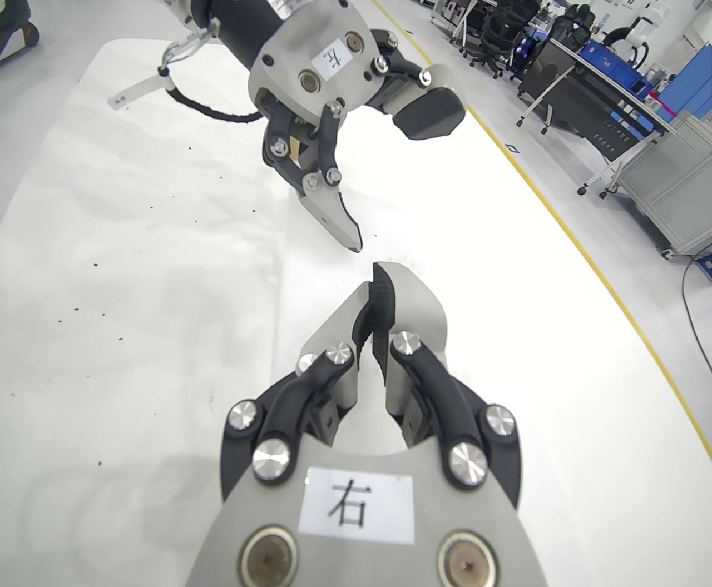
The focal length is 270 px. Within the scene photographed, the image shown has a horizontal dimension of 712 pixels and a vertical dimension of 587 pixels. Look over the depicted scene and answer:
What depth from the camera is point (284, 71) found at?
125mm

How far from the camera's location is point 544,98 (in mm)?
2565

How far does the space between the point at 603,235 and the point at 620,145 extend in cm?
79.8

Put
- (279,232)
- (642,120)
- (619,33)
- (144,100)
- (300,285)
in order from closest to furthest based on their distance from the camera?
(300,285)
(279,232)
(144,100)
(642,120)
(619,33)

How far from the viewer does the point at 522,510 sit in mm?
158

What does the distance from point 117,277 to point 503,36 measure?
185.04 inches

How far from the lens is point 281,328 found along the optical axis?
18.6cm

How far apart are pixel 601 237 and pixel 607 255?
7.74 inches

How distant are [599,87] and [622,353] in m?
3.030

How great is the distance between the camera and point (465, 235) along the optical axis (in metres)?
0.291

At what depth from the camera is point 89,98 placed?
0.270 meters

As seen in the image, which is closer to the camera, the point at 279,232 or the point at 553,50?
the point at 279,232

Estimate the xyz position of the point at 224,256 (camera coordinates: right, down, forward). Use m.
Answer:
(-0.108, -0.018, 0.207)

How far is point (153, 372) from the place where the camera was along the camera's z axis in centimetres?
15.3

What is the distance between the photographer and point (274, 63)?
0.123m

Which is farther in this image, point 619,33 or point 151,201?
point 619,33

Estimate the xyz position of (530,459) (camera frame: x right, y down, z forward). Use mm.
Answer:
(117, 126, 178)

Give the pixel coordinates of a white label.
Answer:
(134,91)
